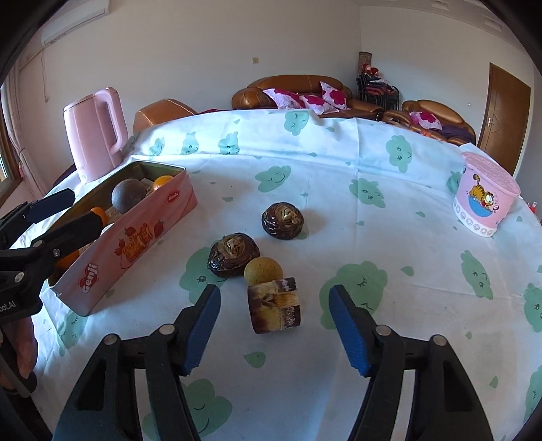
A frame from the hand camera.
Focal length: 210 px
the spot at [266, 397] z distance from camera (mm):
95
the spot at [370, 153] z distance from camera (mm):
272
the spot at [203, 109] z distance from camera (mm):
2004
the spot at [137, 272] z distance from camera (mm):
167
the spot at [382, 215] z distance from camera (mm):
206
the spot at [242, 304] z distance from camera (mm):
145
